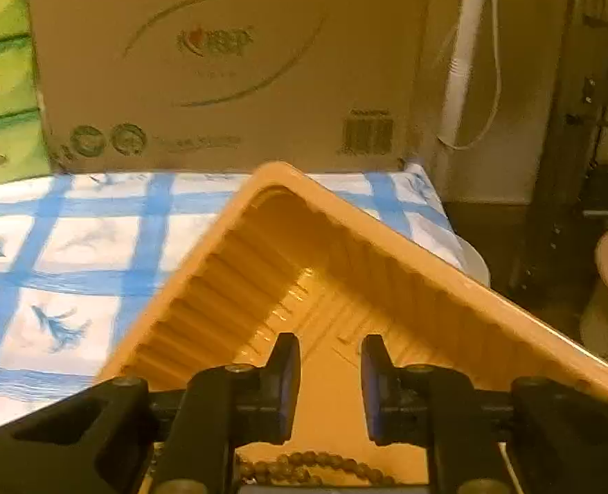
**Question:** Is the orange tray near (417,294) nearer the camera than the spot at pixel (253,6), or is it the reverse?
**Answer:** the orange tray near (417,294)

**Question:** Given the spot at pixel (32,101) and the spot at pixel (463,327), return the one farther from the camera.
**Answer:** the spot at pixel (32,101)

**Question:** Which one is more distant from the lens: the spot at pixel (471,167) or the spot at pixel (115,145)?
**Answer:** the spot at pixel (471,167)

